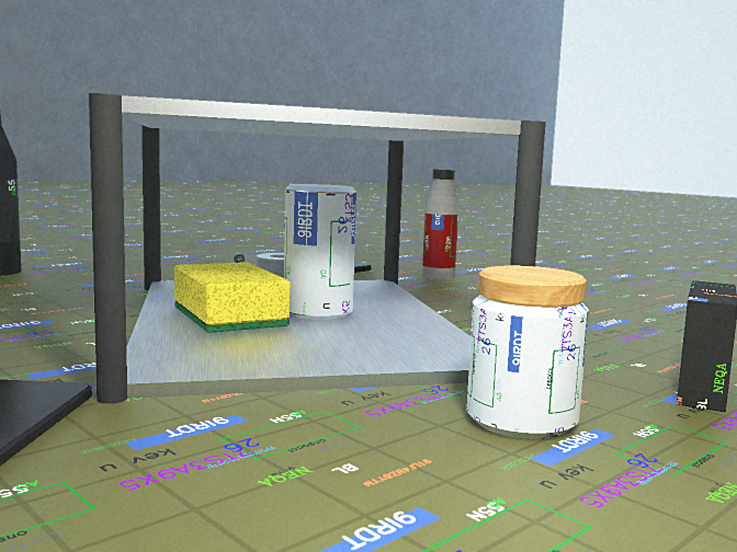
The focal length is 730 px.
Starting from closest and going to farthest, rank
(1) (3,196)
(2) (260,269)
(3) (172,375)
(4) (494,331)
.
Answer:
(4) (494,331) < (3) (172,375) < (2) (260,269) < (1) (3,196)

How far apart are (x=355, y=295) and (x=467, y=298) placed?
141 millimetres

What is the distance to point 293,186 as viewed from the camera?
0.666 metres

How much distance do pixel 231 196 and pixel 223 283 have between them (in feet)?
6.560

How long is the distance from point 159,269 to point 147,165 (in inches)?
4.61

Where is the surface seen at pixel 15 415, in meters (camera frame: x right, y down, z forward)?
(-0.197, 0.079, 0.422)

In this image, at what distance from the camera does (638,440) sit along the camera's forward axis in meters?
0.425

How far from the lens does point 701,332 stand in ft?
1.569

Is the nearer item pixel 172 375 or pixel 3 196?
pixel 172 375

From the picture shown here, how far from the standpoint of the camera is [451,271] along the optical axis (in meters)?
0.988

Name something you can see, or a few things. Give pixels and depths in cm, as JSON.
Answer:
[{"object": "box", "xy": [707, 345], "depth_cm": 47.7}, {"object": "bottle", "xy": [441, 227], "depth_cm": 97.2}, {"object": "can", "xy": [319, 250], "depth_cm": 66.1}]

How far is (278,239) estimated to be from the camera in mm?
1370

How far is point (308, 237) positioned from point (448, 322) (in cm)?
15.2

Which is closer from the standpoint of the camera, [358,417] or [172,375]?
[358,417]

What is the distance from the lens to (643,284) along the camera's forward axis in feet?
3.283

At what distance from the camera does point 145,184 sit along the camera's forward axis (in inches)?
32.28

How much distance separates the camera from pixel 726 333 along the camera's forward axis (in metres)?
0.471

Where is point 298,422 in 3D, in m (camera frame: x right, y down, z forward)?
(-0.042, 0.089, 0.444)
